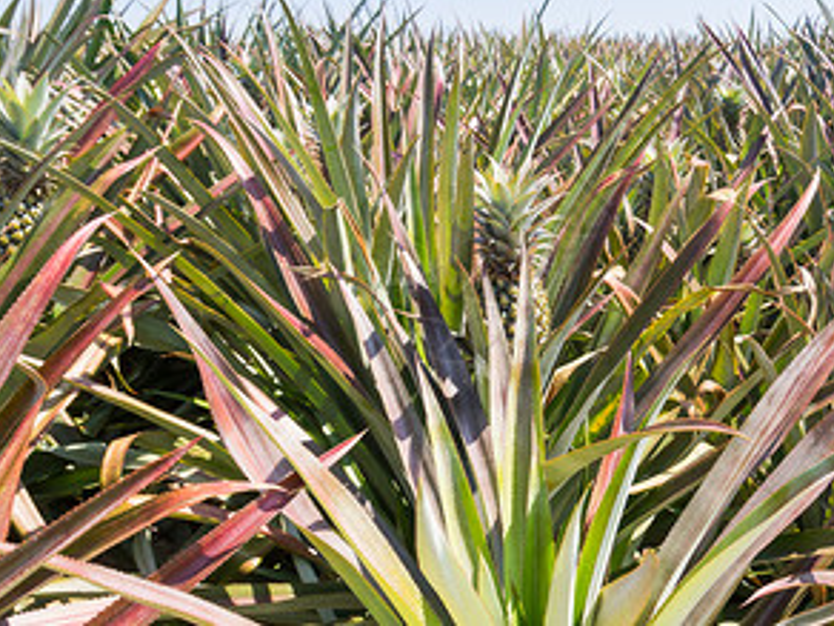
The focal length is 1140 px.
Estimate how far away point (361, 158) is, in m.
1.53
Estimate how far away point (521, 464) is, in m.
1.16
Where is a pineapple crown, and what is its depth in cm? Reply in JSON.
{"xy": [512, 210], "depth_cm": 149.2}
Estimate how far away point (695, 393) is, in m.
1.50
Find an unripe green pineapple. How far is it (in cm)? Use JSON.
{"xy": [18, 152], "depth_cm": 162.1}
